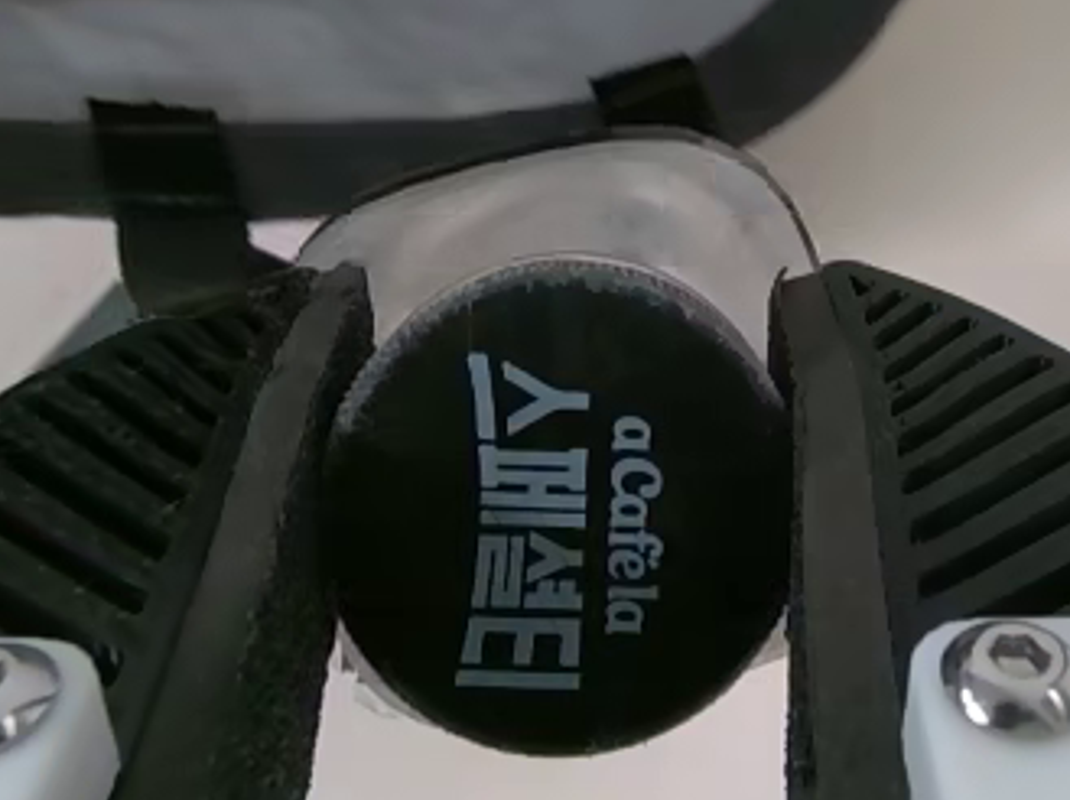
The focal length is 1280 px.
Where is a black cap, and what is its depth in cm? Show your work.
Pixel: (557, 476)
Opposite edges: (557, 261), (557, 752)
Apparent size = 752 - 261 = 491 px
Real size: about 3.9 cm
Distance from the camera = focal length * real size / apparent size = 1280 * 3.9 / 491 = 10.2 cm
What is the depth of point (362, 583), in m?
0.10
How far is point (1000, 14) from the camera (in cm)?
39.9
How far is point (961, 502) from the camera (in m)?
0.09
